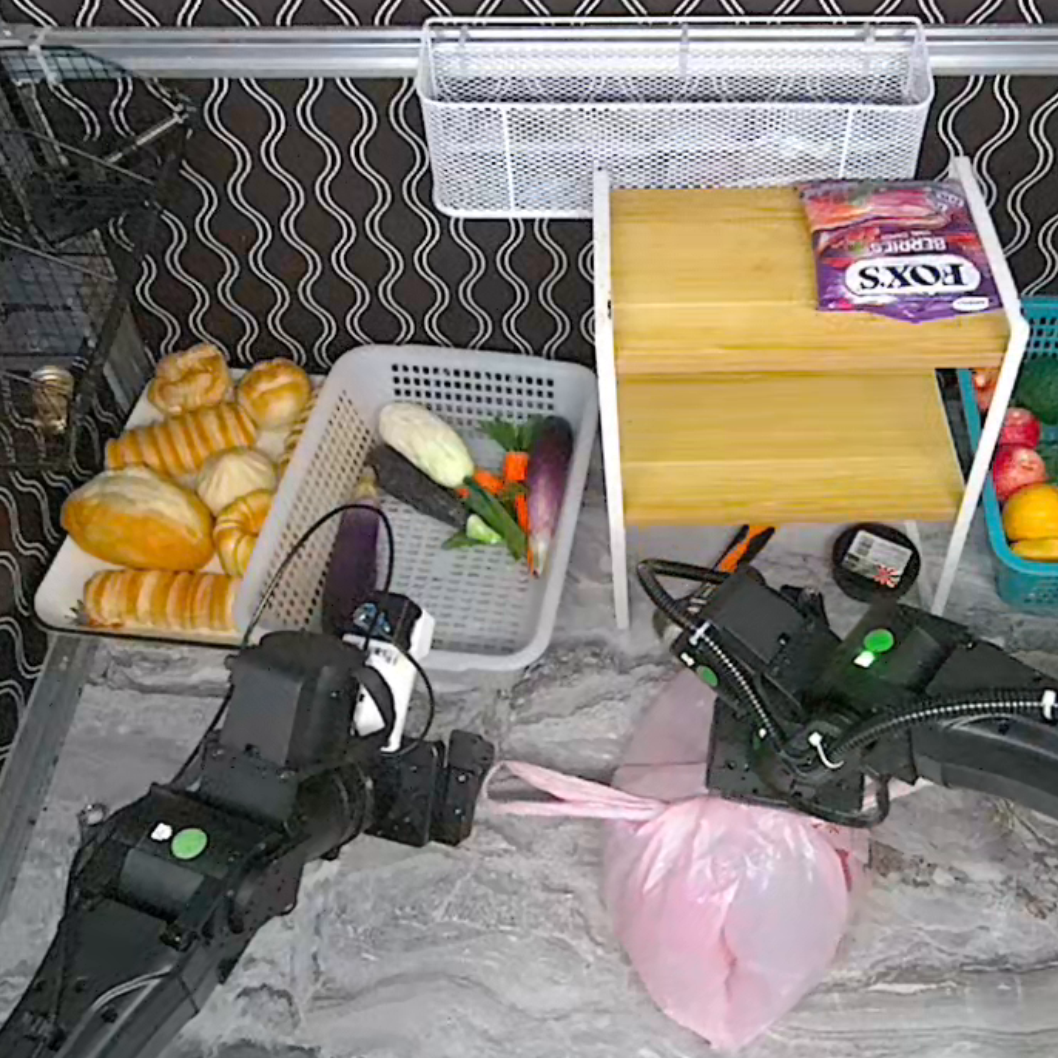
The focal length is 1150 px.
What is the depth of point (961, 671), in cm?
57.1
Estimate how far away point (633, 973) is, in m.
0.829
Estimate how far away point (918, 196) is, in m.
0.855
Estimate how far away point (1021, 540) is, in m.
1.049
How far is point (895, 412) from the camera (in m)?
0.997
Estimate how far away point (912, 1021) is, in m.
0.840
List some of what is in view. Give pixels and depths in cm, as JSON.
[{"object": "oval bread roll", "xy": [124, 517], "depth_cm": 105.6}, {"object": "long braided bread loaf", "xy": [156, 602], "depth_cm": 103.2}, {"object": "purple Fox's candy bag top", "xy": [912, 253], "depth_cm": 81.7}, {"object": "purple eggplant", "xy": [549, 468], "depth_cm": 107.7}, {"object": "white zucchini", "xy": [423, 438], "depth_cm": 109.3}]
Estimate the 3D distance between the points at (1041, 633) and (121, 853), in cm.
80.2
